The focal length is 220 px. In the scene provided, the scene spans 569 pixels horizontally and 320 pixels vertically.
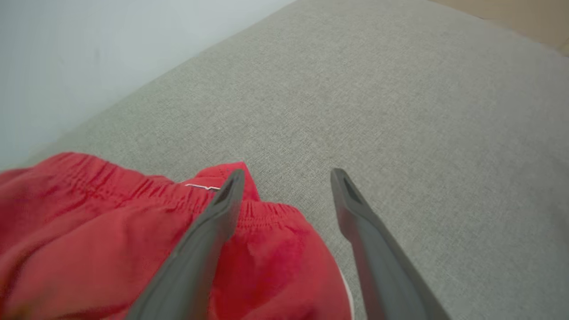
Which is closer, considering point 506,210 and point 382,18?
point 506,210

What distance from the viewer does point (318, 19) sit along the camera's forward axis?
0.30 metres

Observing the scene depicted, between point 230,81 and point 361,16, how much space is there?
0.708ft

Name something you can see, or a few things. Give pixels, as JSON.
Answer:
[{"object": "garment", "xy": [102, 235]}]

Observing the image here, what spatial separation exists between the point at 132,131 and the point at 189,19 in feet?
0.96

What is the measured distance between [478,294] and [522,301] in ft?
0.11

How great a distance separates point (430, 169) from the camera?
7.01 inches

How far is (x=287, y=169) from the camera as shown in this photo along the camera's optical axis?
0.18m

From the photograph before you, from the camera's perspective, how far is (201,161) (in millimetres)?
190

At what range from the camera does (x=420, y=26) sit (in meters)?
0.28

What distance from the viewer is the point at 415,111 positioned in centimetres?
20.6

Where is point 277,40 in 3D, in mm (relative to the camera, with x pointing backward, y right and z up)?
(-281, -11, 171)

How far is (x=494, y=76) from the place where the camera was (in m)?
0.23

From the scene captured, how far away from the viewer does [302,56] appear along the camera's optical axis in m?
0.26

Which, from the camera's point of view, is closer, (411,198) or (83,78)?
(411,198)

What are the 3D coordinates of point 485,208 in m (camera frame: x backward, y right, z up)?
(-0.165, 0.158, -0.030)

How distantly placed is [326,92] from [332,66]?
0.143 feet

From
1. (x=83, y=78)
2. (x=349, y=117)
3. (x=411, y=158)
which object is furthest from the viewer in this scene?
(x=83, y=78)
